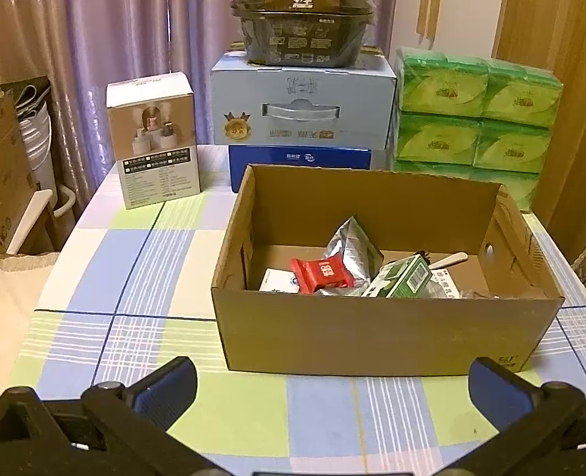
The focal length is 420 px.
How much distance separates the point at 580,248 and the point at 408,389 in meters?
0.98

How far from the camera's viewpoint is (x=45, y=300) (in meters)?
0.50

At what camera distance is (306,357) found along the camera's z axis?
1.323ft

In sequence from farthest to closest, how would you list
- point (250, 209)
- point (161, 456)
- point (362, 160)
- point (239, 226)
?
point (362, 160), point (250, 209), point (239, 226), point (161, 456)

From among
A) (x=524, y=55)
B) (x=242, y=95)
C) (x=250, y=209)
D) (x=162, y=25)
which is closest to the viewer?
(x=250, y=209)

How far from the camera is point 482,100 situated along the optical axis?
1.840ft

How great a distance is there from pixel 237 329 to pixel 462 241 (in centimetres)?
35.5

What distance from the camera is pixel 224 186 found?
721 millimetres

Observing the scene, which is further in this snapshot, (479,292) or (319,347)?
(479,292)

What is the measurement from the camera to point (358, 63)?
1.996 feet

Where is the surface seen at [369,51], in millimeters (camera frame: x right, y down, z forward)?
(127, -326, 666)

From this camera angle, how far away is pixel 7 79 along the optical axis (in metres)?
1.45

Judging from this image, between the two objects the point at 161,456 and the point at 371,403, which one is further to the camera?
the point at 371,403

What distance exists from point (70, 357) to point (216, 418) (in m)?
0.20

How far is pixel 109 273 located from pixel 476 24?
2.843ft

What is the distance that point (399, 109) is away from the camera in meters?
0.59

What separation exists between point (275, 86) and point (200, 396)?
0.43 m

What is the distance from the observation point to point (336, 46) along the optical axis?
0.55m

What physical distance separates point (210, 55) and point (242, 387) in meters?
1.36

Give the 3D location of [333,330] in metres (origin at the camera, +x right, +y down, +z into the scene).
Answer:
(0.036, 0.084, 0.372)

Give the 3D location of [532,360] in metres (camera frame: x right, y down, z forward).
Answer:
(0.288, 0.147, 0.429)

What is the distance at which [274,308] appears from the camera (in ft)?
1.18

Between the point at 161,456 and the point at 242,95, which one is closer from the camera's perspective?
the point at 161,456
